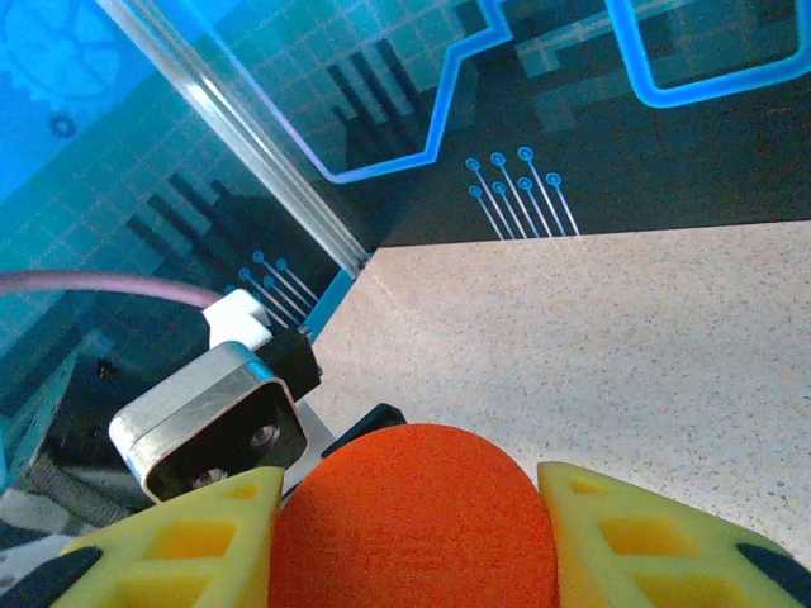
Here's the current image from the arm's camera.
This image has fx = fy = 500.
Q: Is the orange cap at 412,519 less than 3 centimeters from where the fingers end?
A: Yes.
